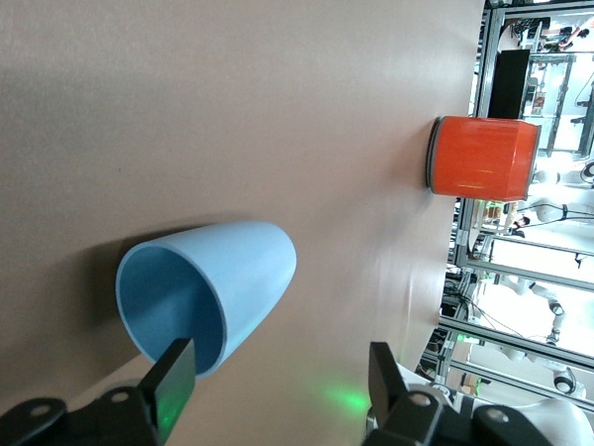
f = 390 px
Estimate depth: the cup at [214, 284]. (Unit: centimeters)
19.5 centimeters

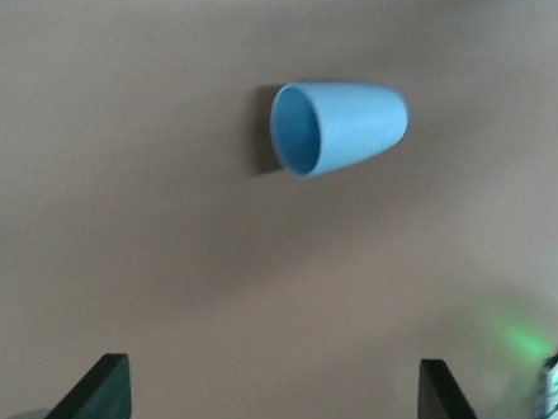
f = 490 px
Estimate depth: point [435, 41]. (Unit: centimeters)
48.3 centimeters

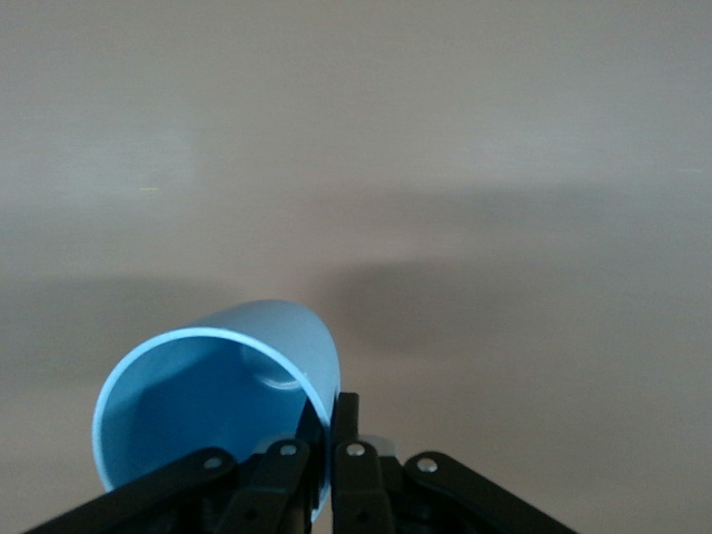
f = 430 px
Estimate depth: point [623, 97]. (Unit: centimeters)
33.6 centimeters

